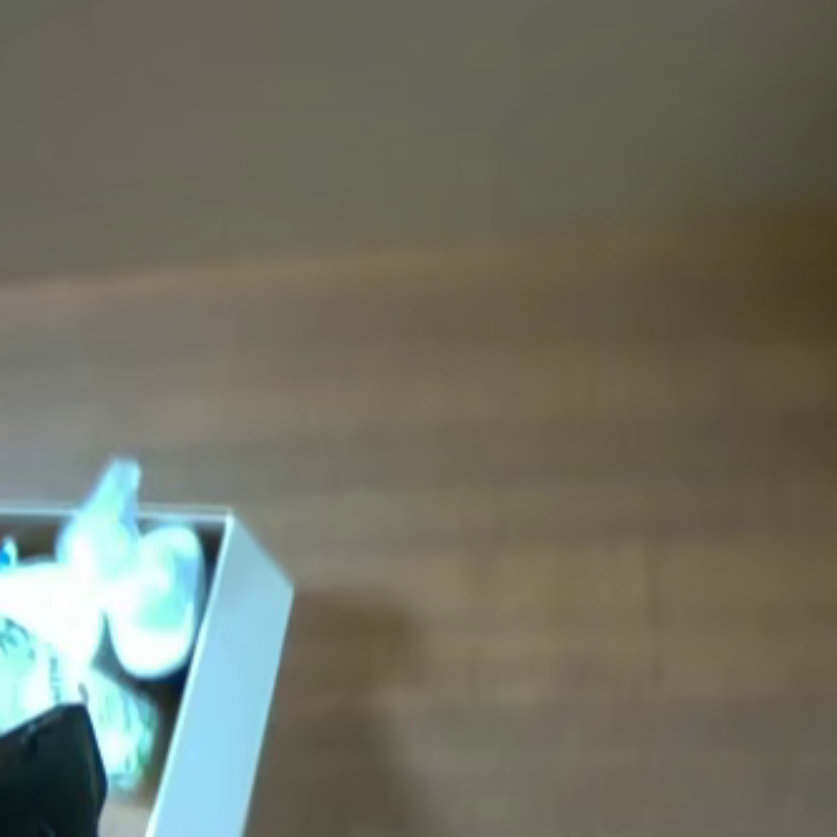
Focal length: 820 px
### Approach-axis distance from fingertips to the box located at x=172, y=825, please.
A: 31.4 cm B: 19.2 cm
B: 19.2 cm

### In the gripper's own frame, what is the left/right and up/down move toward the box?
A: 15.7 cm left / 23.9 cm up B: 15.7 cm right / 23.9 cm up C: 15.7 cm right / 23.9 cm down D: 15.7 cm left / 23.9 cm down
D: 15.7 cm left / 23.9 cm down

